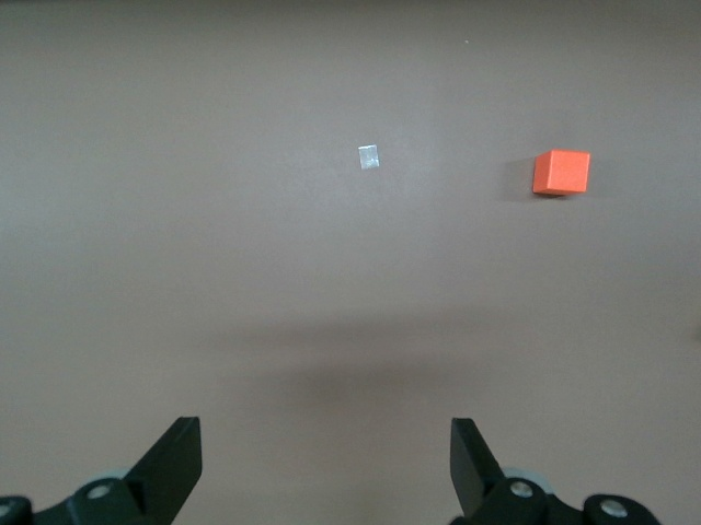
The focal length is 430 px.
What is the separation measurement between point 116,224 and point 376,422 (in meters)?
0.46

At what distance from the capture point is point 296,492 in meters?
0.61

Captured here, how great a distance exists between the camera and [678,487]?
604 millimetres

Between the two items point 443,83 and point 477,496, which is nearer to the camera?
point 477,496

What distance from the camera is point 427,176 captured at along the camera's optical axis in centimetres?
56.9

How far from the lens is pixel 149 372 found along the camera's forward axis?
1.972ft

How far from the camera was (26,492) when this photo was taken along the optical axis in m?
0.62

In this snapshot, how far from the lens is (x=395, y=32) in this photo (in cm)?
55.2

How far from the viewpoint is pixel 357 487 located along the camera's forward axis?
61.2 cm

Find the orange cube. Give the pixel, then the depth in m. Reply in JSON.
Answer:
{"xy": [562, 173], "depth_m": 0.516}

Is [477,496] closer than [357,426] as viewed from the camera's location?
Yes

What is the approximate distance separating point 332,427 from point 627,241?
48.2cm

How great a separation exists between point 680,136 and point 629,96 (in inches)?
3.43

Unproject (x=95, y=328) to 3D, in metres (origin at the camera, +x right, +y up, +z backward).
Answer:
(-0.366, -0.087, -0.596)

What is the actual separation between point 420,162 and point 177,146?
0.33 metres

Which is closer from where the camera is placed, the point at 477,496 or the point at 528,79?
the point at 477,496

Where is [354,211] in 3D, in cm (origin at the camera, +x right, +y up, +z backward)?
(0.0, 7.5, -57.5)

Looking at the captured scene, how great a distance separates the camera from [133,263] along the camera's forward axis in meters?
0.59
